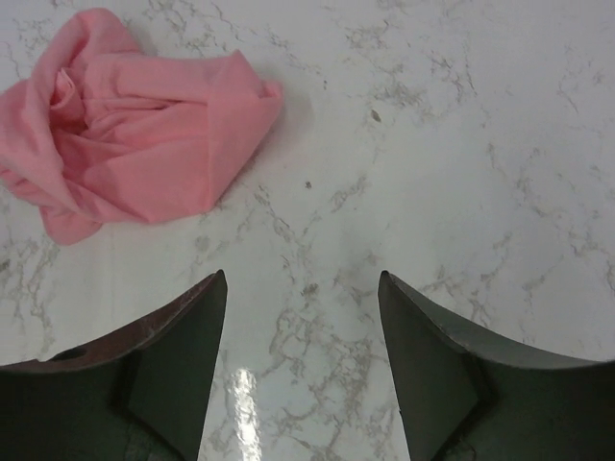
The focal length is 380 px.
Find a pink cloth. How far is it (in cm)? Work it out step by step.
Pixel: (116, 133)
Opposite edges: (39, 60), (215, 201)
Size in pixels = sqrt((215 - 39)**2 + (201 - 60)**2) = 226 px
Physical size ~ 17.9 cm
Distance from the camera = focal length * physical size / size in pixels = 380 * 17.9 / 226 = 30.1 cm
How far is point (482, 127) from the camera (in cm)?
28.7
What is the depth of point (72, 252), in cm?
32.1
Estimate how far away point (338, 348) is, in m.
0.26
